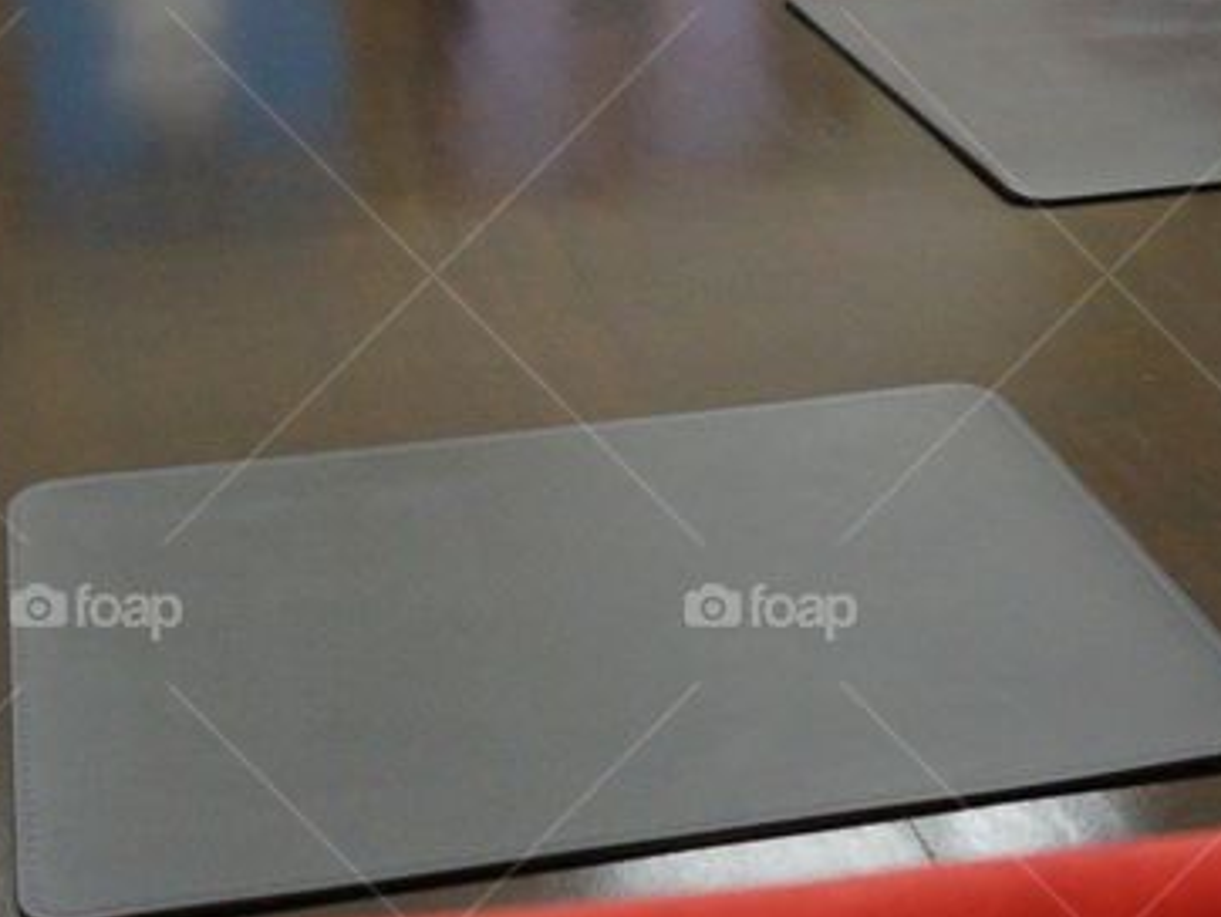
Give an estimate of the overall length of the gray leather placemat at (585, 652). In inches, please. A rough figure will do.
roughly 19 inches
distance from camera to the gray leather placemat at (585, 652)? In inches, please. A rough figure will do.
roughly 44 inches
